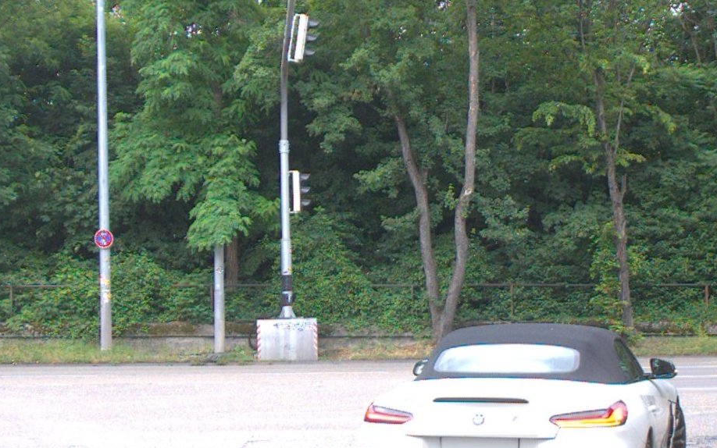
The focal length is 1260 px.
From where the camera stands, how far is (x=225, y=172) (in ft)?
102

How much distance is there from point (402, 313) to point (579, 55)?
815 cm

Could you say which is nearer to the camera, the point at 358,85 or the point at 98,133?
the point at 358,85

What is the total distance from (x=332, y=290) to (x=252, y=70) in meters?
5.62

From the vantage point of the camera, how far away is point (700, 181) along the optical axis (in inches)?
1289

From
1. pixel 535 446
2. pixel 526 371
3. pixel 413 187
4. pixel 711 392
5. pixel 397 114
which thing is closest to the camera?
pixel 535 446

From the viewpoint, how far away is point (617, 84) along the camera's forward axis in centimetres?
3030

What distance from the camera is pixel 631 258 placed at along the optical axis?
1215 inches

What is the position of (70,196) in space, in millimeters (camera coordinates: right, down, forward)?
(-7427, -677, 32780)

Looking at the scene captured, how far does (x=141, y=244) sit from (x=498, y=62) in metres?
10.5

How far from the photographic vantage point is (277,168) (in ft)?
117

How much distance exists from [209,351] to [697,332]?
477 inches

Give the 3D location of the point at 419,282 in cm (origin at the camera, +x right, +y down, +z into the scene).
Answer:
(156, 143, 3193)

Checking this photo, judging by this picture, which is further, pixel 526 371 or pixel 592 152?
pixel 592 152

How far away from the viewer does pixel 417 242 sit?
3341 cm

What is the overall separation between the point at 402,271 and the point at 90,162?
8839mm

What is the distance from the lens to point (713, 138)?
32883mm

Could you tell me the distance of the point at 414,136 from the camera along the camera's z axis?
3384 cm

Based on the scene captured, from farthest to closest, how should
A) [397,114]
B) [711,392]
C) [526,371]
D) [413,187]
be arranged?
[413,187], [397,114], [711,392], [526,371]

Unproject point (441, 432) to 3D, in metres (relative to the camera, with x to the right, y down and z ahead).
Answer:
(0.49, 1.16, 7.33)

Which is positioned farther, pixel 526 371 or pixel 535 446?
pixel 526 371

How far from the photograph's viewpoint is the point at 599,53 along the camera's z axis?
30291mm

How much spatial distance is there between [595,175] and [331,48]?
777 cm
